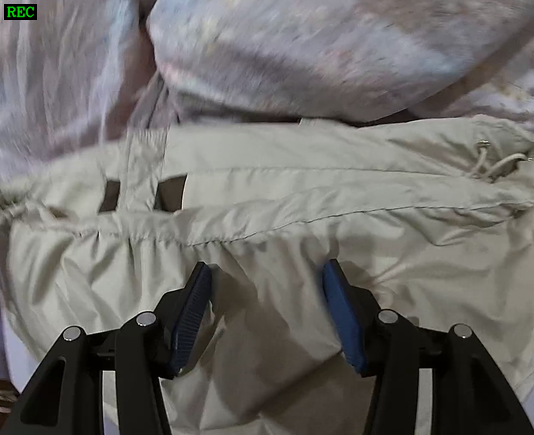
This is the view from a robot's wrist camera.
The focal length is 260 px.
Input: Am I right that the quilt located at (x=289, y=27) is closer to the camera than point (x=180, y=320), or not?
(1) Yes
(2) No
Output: (2)
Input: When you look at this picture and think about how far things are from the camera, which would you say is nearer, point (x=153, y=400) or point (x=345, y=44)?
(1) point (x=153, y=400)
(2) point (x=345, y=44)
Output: (1)
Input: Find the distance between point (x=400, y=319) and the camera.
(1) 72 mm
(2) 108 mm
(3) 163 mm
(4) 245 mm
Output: (1)
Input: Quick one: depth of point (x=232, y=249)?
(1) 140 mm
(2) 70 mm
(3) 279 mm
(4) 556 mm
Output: (1)
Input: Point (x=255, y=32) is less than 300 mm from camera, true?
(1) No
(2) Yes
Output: (2)
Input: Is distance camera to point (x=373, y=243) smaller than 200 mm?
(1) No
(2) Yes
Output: (2)
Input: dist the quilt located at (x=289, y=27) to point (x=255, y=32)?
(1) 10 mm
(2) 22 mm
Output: (2)
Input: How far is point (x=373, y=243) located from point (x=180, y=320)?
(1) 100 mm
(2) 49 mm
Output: (1)
